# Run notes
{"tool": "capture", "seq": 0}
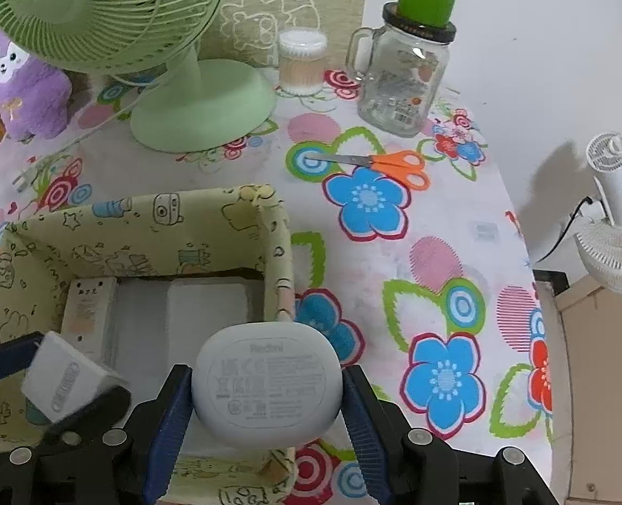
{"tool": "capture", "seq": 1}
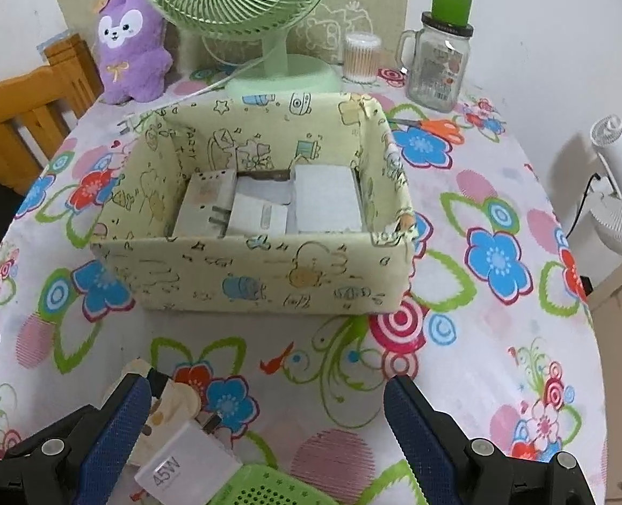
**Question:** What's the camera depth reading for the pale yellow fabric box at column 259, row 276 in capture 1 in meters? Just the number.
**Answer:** 0.194

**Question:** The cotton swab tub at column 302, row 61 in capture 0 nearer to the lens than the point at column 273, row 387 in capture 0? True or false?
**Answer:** false

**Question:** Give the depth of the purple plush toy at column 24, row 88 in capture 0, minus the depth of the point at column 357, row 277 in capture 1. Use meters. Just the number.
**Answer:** 0.063

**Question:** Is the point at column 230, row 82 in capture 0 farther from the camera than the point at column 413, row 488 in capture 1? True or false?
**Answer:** true

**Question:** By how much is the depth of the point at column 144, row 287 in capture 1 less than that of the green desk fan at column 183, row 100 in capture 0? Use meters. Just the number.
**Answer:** 0.113

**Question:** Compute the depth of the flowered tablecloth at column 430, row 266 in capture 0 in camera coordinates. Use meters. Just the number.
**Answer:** 0.276

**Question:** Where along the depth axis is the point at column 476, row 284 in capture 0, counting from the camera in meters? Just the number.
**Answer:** 0.273

